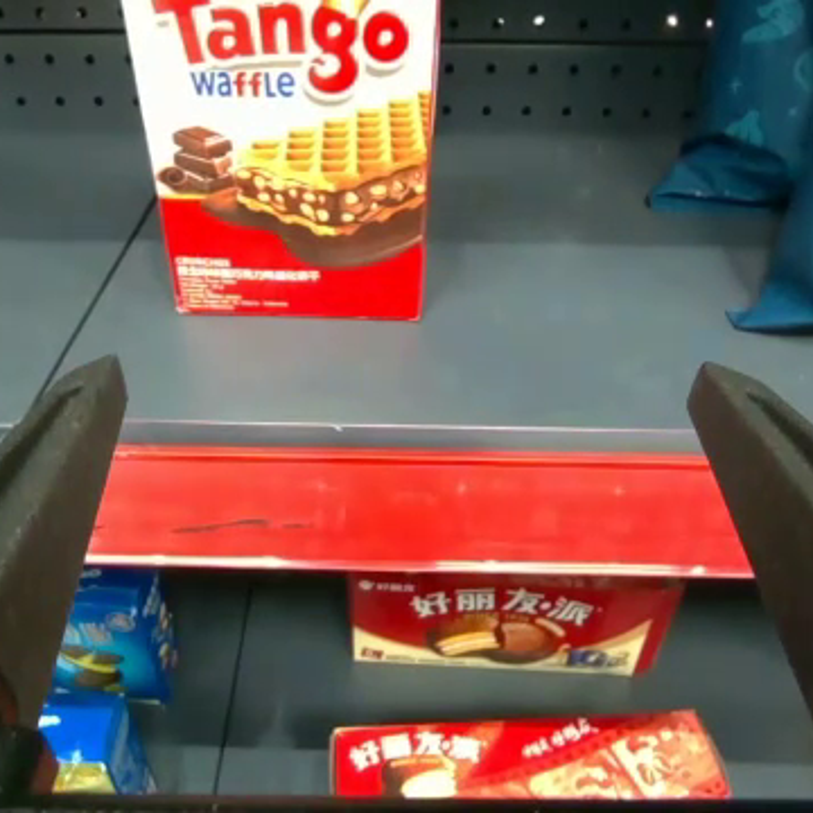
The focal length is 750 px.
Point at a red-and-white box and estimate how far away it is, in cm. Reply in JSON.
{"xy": [285, 82], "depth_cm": 23.0}
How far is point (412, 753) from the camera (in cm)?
47.6
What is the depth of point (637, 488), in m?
0.239
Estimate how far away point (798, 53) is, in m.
0.331
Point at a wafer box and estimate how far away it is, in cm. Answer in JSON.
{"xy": [450, 619], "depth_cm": 59.7}
